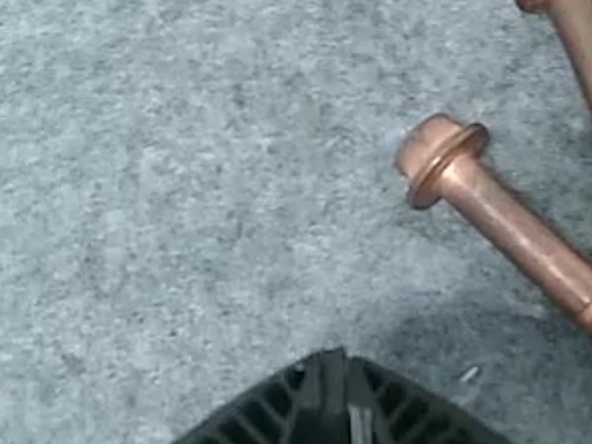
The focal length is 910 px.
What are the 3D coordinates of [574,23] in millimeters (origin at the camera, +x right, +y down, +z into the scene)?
(56, -40, 181)

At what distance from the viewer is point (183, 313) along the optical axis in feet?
0.592

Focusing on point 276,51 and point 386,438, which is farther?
point 276,51

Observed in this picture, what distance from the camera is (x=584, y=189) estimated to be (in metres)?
0.177

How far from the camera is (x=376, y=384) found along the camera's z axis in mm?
126

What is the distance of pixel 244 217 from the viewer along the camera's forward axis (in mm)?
187

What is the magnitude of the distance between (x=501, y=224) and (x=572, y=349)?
0.087 ft

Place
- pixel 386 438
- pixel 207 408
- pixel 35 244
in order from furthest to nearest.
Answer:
pixel 35 244, pixel 207 408, pixel 386 438

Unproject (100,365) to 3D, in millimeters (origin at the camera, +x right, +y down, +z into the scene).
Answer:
(-37, 27, 179)

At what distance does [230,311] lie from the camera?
179 millimetres

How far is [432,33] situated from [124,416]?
0.101 m

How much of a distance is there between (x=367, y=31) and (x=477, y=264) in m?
0.060

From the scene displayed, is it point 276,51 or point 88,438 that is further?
point 276,51

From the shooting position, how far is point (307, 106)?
19.5 centimetres

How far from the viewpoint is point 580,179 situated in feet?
0.583

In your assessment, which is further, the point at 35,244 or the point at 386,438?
the point at 35,244

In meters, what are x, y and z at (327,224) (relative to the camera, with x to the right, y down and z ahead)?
(0.006, 0.000, 0.183)

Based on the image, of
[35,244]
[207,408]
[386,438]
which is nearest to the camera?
[386,438]

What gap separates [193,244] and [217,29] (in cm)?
5.3

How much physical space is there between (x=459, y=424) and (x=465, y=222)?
7.3 centimetres

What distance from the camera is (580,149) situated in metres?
0.180

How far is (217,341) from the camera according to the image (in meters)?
0.177

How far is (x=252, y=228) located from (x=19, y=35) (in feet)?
0.248
